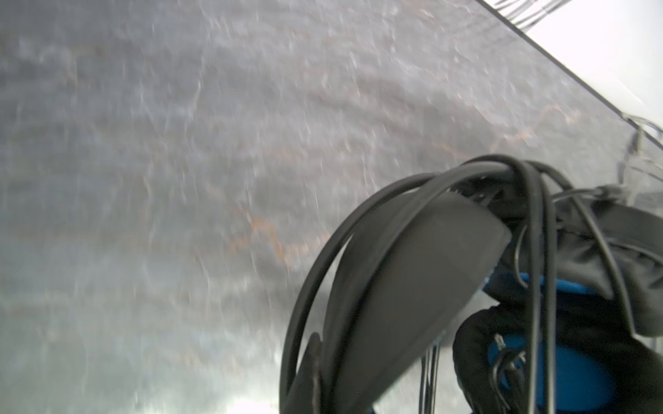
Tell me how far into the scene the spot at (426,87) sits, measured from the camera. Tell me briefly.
The distance from the camera to the spot at (426,87) is 8.6 inches.
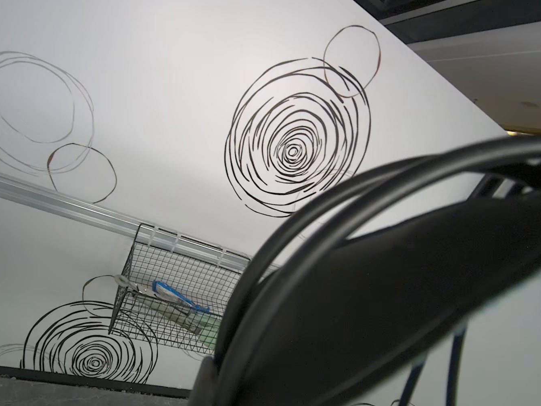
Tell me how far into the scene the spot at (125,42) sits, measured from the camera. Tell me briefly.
The distance from the camera to the spot at (125,42) is 16.7 inches.
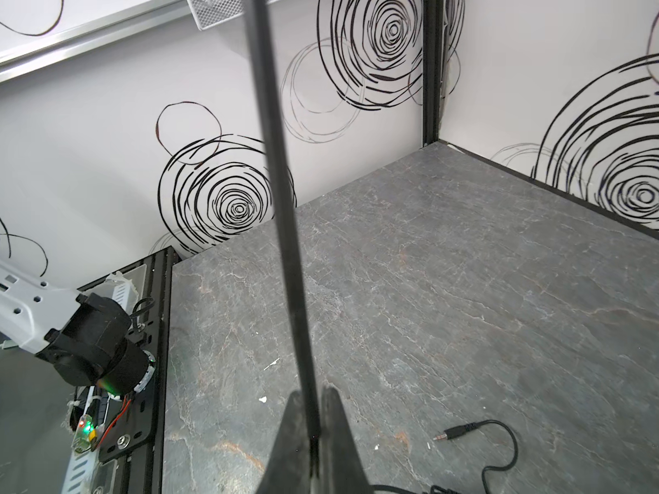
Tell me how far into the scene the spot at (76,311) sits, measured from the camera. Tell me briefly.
The distance from the camera to the spot at (76,311) is 12.0 inches.
